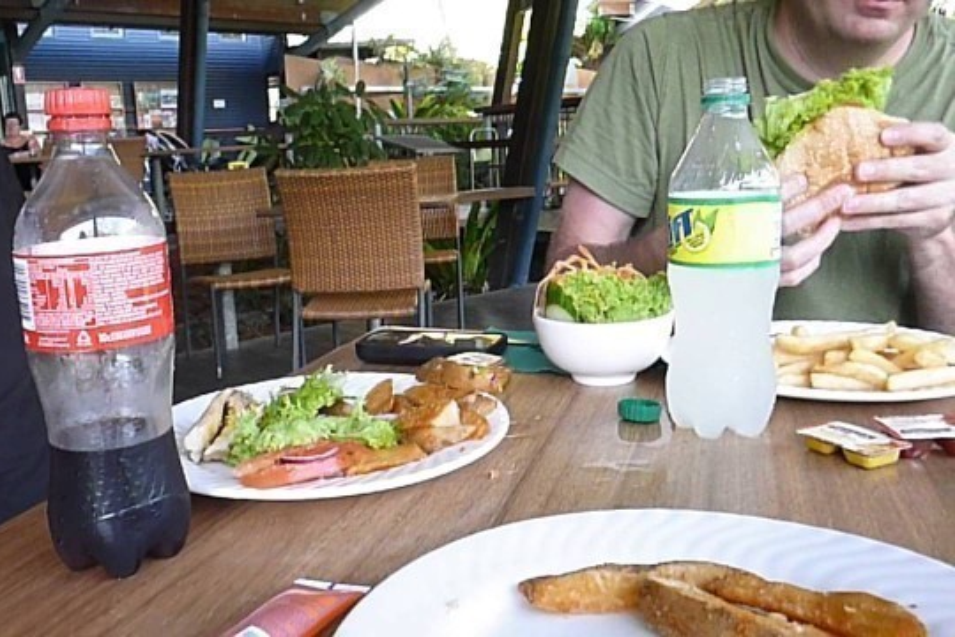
What's the lemon soda bottle located at (x=722, y=269)'s width, in centimetres? ~6.4 cm
What depth does the camera see the lemon soda bottle located at (x=722, y=269) at, in centimetres? ~77.4 cm
Estimate the camera's range to the fried potato wedge located at (x=609, y=586). [centimetres] ~59.7 cm
The plastic soda bottle located at (x=101, y=347) width, in centimetres? ~7.0 cm
Does the fried potato wedge located at (x=609, y=586) stretch wider than 5 cm? Yes or no? no
The fried potato wedge located at (x=609, y=586), length end to end, in centimetres? ~9.0 cm
